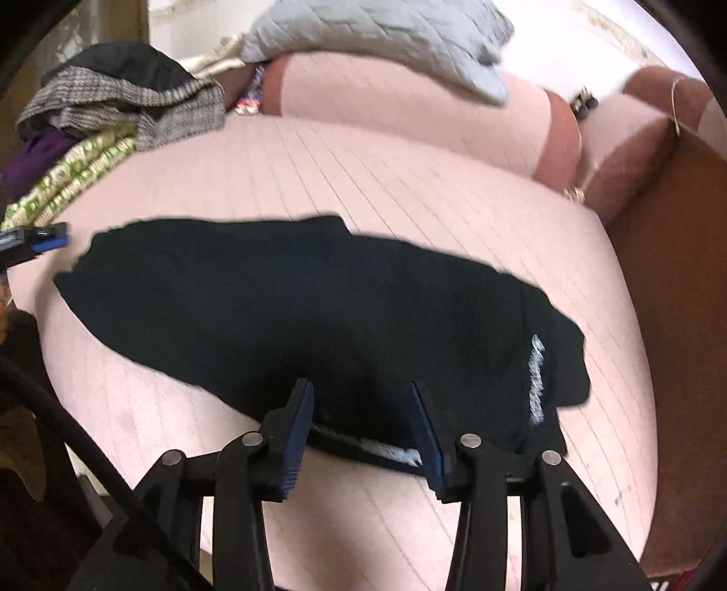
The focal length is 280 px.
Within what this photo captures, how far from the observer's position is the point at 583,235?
0.366 m

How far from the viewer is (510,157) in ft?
1.594

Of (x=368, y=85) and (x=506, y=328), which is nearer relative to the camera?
(x=506, y=328)

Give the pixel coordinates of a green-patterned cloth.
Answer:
[73, 177]

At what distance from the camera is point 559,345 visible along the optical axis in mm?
219

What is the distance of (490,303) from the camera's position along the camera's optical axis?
0.235 metres

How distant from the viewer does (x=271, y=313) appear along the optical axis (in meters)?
0.222

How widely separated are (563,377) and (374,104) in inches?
25.01

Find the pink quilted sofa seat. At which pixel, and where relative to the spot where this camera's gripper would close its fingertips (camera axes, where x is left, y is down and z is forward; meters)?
(409,191), offset (-0.070, -0.202, 0.227)

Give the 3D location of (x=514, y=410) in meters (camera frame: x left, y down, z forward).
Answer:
(-0.122, 0.077, 0.182)

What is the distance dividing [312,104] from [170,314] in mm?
613

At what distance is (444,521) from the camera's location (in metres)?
0.158

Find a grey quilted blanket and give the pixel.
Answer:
(386, 32)

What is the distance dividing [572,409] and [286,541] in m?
0.258

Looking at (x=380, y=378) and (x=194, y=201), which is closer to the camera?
(x=380, y=378)

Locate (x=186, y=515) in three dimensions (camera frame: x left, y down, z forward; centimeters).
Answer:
(4.5, 5.4, 4.8)

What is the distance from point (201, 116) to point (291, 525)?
816 mm

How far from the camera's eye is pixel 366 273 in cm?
25.2

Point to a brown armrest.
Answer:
(672,254)

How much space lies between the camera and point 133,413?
166 millimetres

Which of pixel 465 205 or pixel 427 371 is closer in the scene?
pixel 427 371
